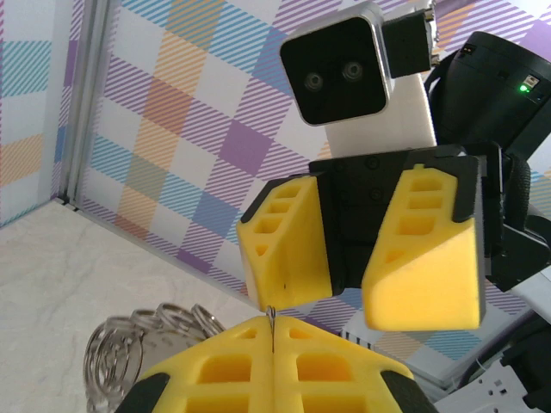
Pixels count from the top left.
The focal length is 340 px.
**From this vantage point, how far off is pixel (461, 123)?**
19.6 cm

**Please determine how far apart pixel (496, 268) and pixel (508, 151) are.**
7.9 cm

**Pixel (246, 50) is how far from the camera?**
58.9 cm

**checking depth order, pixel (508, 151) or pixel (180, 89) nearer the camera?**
Pixel (508, 151)

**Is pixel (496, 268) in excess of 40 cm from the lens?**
No

